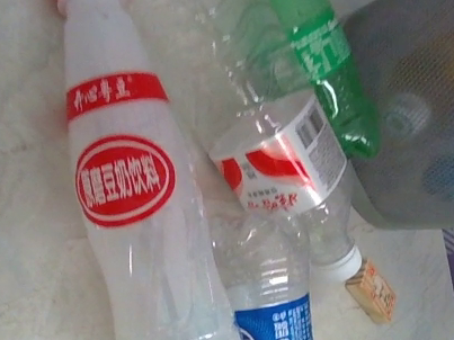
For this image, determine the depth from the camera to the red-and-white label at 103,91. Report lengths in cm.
18.1 centimetres
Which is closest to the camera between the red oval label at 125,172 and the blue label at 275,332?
the red oval label
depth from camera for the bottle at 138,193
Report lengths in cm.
17.6 centimetres
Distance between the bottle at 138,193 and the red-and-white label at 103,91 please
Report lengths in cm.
4.5 centimetres
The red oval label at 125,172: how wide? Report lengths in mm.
42 millimetres
